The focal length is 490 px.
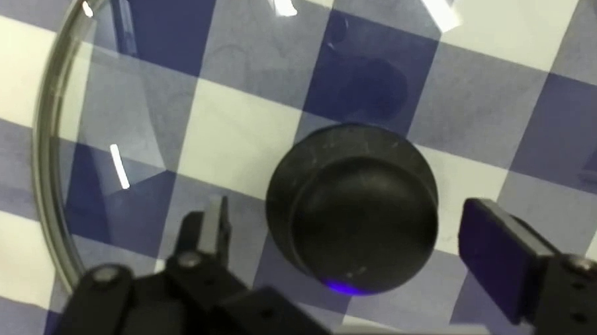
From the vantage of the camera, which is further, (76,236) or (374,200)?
(76,236)

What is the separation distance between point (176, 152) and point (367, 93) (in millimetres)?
81

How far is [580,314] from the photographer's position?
0.099 m

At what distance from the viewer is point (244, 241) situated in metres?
0.209

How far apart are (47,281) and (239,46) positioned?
5.33 inches

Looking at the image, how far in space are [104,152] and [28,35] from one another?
0.055m

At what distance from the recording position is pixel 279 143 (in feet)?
0.653

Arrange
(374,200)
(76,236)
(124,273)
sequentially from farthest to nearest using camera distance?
(76,236), (374,200), (124,273)

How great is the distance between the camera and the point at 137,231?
20.6 cm

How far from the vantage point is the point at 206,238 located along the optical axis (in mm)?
130

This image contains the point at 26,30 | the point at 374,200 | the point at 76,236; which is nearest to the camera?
the point at 374,200

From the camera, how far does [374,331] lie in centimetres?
22.2

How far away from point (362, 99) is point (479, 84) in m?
0.045

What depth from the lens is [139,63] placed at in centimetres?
18.8

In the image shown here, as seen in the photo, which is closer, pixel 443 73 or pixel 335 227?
pixel 335 227

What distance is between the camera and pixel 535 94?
199mm

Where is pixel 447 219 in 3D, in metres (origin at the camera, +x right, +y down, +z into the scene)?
(0.062, 0.022, 0.211)

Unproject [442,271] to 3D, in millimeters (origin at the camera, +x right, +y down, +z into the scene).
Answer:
(61, 45, 216)

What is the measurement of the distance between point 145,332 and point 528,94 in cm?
16.7

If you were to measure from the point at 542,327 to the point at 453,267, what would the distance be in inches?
4.87

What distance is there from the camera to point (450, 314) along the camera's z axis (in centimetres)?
22.1

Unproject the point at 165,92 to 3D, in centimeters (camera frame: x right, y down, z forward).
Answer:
(-5.4, -3.0, 19.2)
